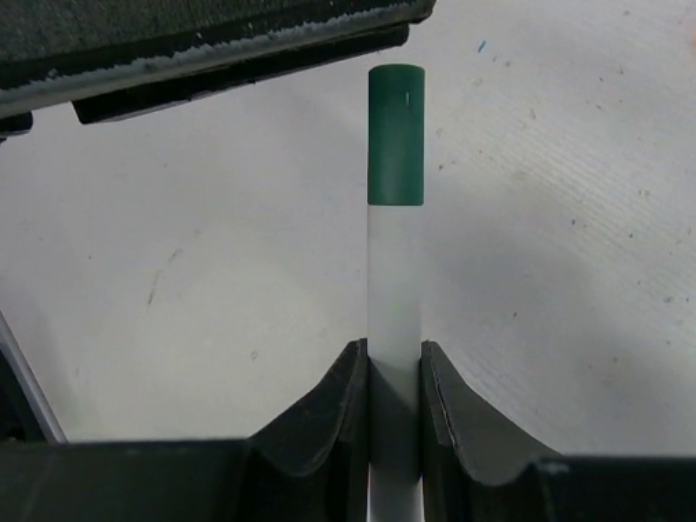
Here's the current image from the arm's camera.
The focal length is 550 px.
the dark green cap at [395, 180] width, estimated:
0.5 in
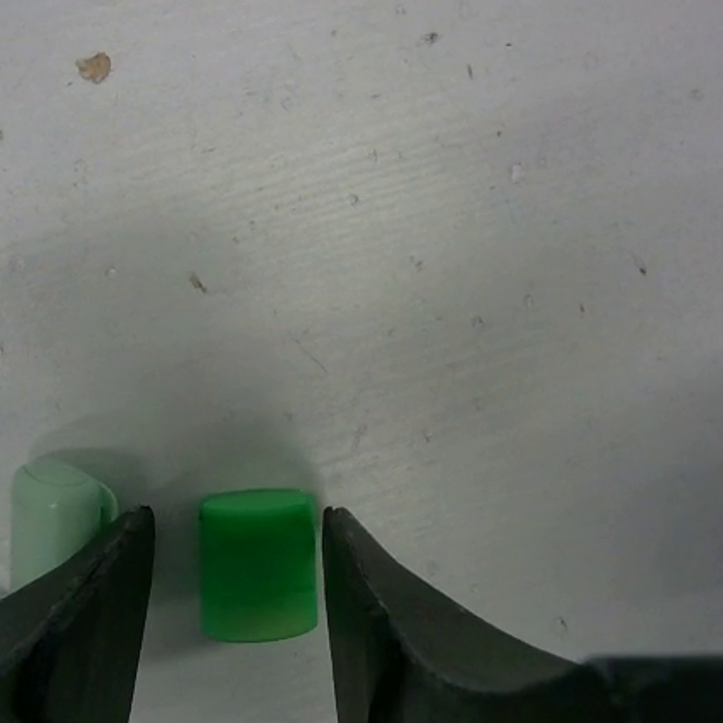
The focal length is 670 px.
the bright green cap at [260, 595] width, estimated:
1.0 in
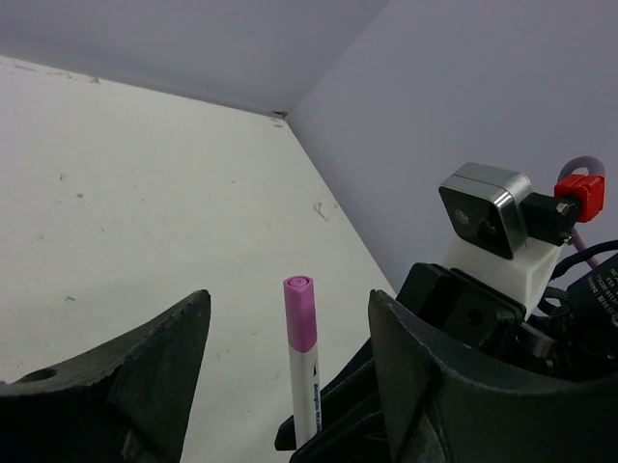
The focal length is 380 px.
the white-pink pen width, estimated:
0.5 in
